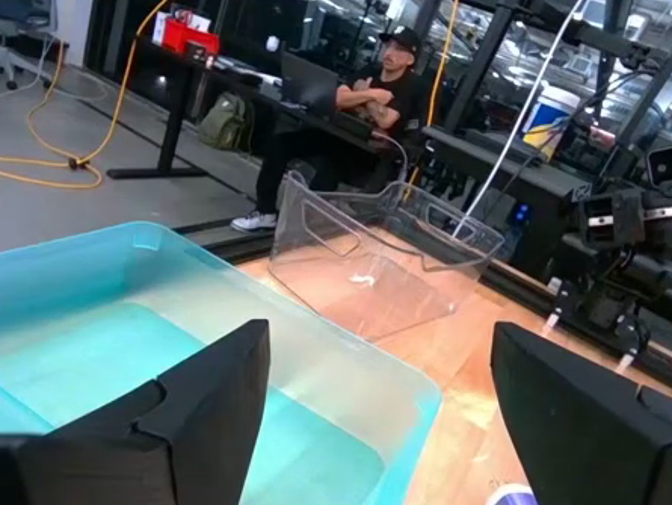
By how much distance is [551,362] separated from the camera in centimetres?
8.3

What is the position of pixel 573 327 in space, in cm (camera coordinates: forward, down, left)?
(69.8, 10.7, -33.9)

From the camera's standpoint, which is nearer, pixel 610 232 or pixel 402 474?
pixel 402 474

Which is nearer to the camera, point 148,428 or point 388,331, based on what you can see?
point 148,428

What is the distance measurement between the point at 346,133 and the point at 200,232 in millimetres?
1002

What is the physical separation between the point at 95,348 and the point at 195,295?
0.085 m

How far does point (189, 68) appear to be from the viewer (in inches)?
102.68

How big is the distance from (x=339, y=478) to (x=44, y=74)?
14.761ft

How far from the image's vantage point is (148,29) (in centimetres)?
264.2

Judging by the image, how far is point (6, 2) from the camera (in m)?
3.446

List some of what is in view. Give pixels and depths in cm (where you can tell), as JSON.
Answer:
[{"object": "person", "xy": [366, 108]}, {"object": "clear plastic bin", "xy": [373, 259]}, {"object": "teal tray", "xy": [133, 356], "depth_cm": 33.8}]

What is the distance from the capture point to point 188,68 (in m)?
2.633

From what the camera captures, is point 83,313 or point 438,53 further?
point 438,53

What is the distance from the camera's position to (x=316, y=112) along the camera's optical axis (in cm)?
222.6

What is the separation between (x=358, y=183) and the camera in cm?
261.8

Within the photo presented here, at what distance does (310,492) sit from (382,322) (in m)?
0.246

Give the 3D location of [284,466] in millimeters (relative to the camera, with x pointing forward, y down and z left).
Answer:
(301, 133, 32)

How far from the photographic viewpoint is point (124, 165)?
3009mm
